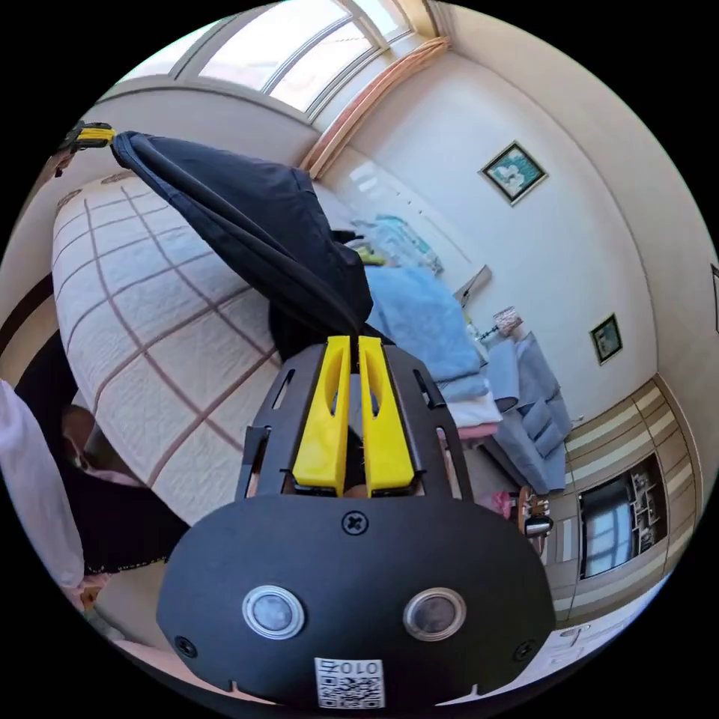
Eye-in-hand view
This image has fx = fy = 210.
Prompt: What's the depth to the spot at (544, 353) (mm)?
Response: 1828 mm

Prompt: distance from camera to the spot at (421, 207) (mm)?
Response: 1559 mm

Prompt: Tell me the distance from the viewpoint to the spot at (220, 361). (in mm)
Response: 374 mm

